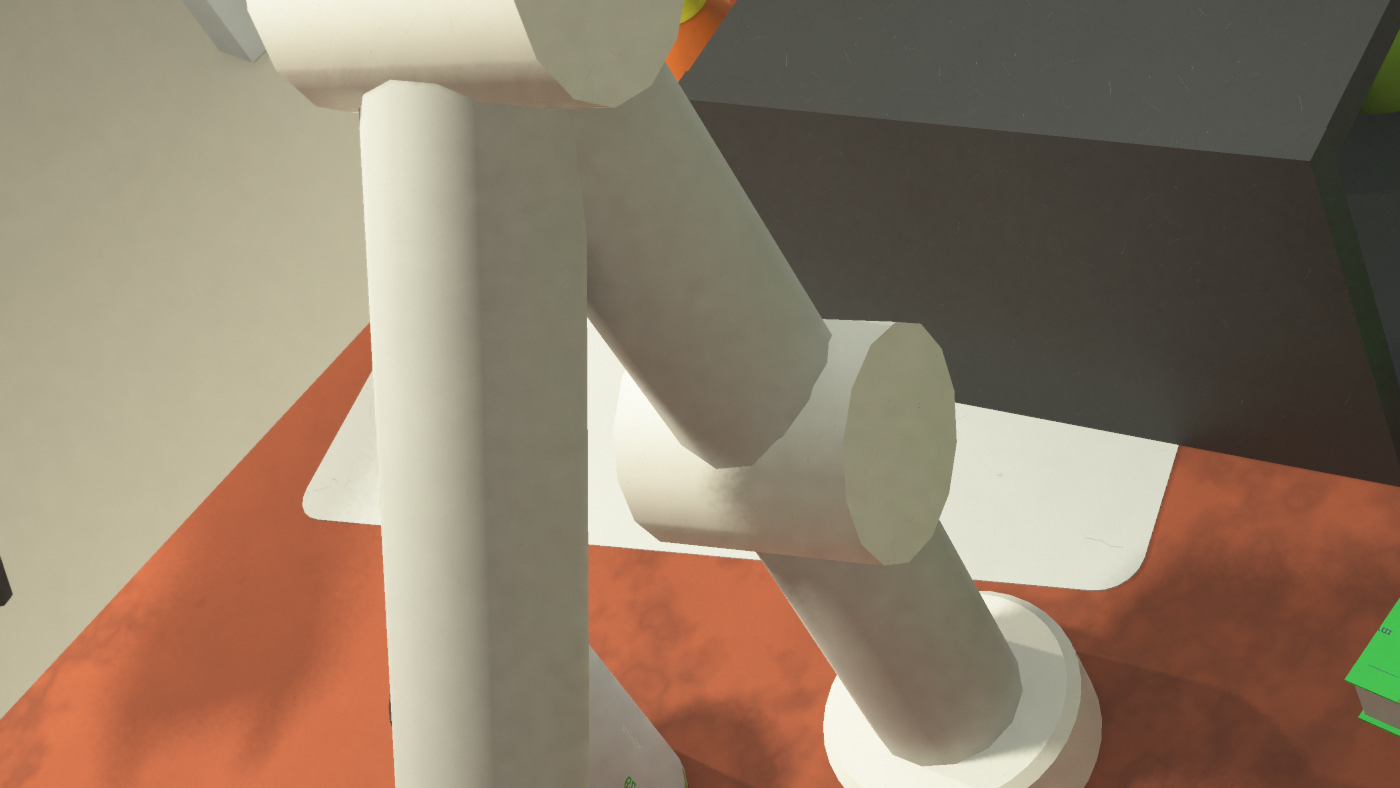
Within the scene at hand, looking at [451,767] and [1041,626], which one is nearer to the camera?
[451,767]

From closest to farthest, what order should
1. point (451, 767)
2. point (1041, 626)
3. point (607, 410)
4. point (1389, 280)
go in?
1. point (451, 767)
2. point (1041, 626)
3. point (1389, 280)
4. point (607, 410)

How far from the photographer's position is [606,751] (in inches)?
30.43

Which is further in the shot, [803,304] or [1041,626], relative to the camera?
[1041,626]

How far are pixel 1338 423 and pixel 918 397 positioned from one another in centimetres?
20.7

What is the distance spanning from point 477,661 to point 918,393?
161 millimetres

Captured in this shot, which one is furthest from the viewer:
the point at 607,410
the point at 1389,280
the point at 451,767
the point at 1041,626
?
the point at 607,410

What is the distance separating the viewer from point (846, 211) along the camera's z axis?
2.716 ft

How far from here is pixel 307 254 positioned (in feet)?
8.24

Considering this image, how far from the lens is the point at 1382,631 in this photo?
72.6cm

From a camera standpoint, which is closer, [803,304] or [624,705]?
[803,304]

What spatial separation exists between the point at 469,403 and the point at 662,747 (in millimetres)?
304

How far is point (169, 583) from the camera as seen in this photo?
1.04 meters

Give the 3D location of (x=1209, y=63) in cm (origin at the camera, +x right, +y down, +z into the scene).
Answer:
(17.0, -11.0, 71.8)

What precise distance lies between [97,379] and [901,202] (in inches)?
74.41

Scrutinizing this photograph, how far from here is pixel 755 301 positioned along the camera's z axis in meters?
0.59

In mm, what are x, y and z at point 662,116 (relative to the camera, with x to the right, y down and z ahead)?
(-10, -71, 548)

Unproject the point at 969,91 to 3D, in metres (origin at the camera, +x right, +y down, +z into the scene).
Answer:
(0.095, -0.107, 0.758)

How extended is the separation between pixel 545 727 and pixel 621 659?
29.3cm

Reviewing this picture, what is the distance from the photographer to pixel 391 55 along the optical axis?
504 mm

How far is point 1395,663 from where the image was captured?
0.72 metres

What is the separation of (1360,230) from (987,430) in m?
0.17

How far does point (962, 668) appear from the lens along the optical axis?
0.72m
